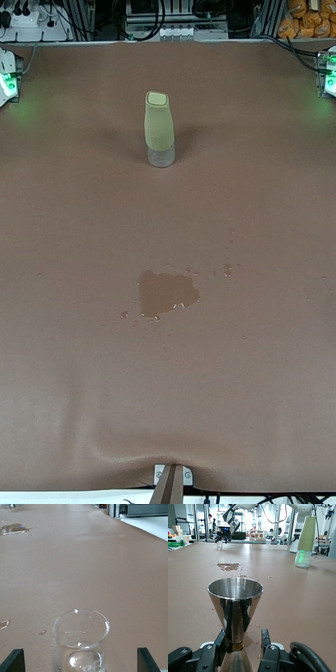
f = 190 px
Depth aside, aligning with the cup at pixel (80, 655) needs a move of 0.3 cm left and 2.8 cm down.
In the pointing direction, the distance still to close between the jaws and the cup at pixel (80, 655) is 4.4 cm.
